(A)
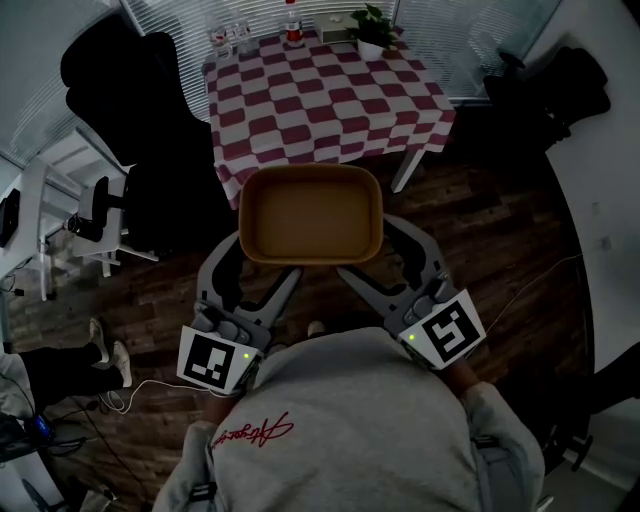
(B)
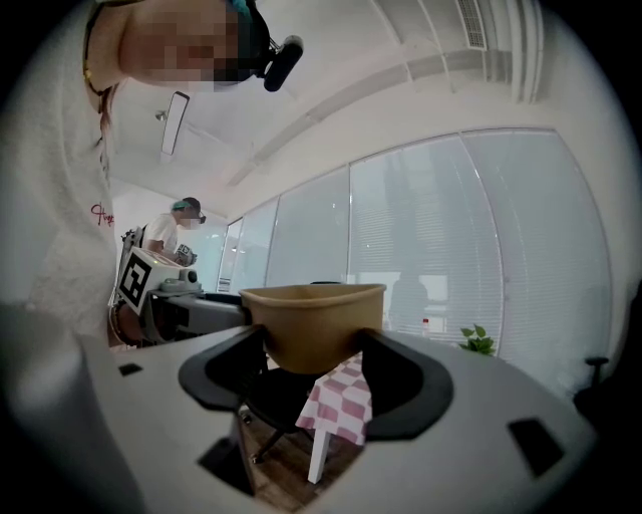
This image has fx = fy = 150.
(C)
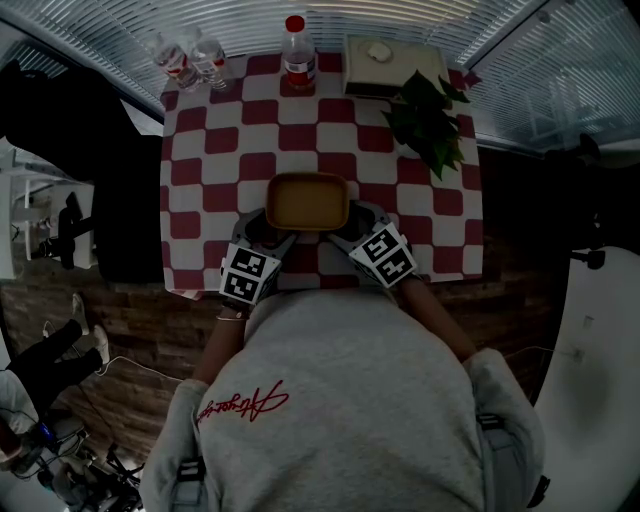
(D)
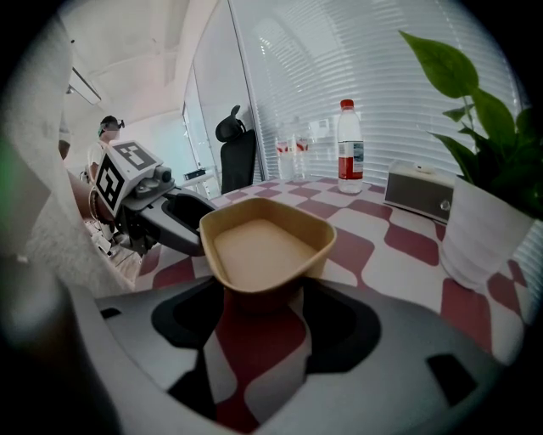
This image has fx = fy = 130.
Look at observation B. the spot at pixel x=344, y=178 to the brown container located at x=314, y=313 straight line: 1.560 m.
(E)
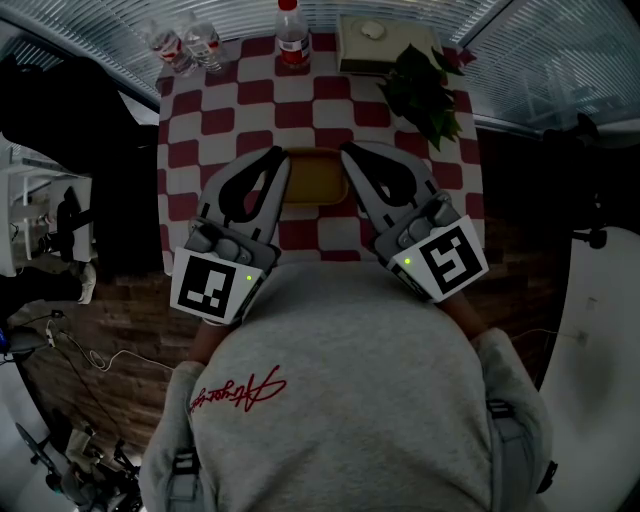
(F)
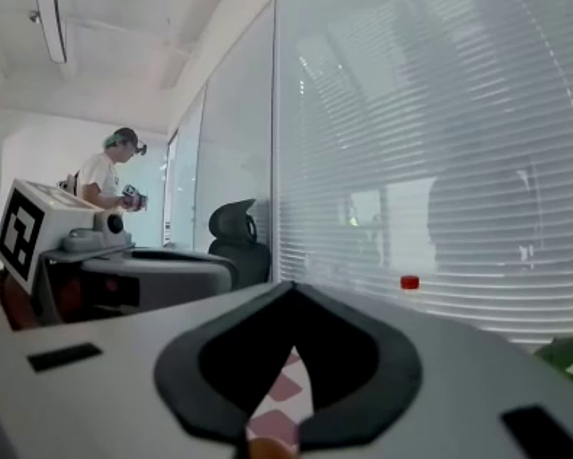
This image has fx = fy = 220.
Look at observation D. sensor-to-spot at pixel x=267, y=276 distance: 0.112 m.
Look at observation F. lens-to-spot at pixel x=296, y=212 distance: 0.780 m.
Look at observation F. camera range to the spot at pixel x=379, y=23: 0.428 m.
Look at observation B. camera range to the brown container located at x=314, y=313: 0.071 m.
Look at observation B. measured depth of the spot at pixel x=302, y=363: 0.073 m.
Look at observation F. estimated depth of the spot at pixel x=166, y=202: 3.210 m.
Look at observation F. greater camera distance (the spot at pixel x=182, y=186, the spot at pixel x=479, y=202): The spot at pixel x=182, y=186.
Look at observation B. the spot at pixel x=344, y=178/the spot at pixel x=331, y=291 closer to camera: The spot at pixel x=331, y=291.
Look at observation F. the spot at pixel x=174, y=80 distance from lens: 2.856 m.
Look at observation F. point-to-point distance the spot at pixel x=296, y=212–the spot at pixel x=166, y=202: 3.106 m.
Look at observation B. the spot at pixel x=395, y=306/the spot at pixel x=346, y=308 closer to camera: The spot at pixel x=346, y=308.
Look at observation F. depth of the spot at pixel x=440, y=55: 0.334 m.
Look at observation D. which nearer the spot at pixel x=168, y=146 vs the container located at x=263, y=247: The container located at x=263, y=247.
